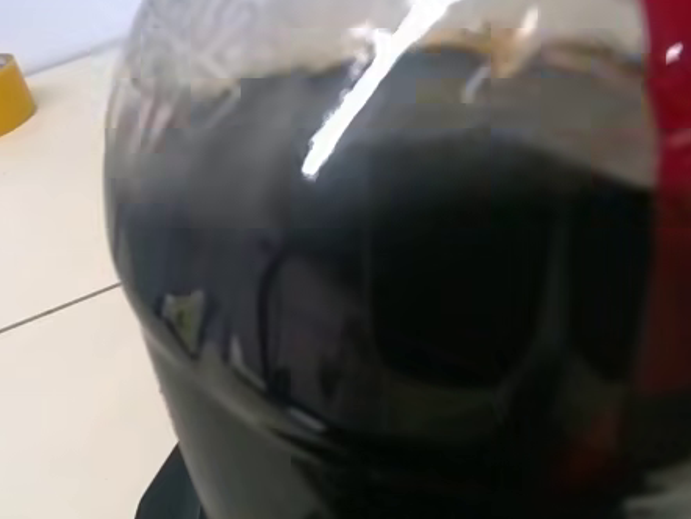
[INFO] the surface at (55, 330) depth: 22 cm.
[INFO] far object the surface at (155, 507) vs the surface at (57, 311): The surface at (57, 311).
[INFO] farthest of the surface at (17, 375) and the surface at (102, 136): The surface at (102, 136).
